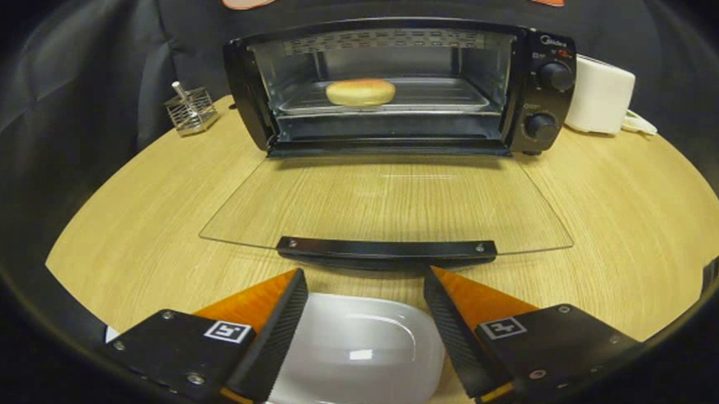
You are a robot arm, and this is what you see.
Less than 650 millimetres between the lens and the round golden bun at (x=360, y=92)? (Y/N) Y
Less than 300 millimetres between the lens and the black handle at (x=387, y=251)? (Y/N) Y
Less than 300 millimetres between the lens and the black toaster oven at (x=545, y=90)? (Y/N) Y
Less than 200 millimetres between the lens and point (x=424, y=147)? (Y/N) N
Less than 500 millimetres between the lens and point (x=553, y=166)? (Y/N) Y
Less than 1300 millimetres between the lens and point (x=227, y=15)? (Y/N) Y
